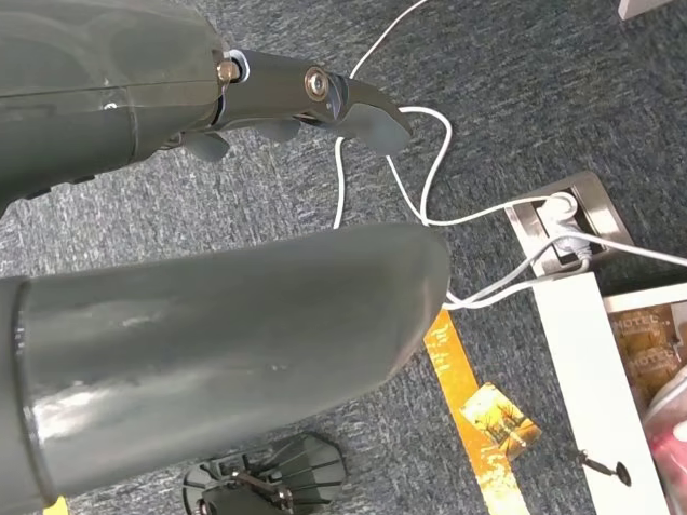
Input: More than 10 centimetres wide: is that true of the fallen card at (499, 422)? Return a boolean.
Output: false
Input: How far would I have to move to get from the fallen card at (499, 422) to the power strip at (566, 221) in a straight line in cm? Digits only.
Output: 26.1
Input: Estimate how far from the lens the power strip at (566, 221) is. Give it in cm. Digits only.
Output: 57.0
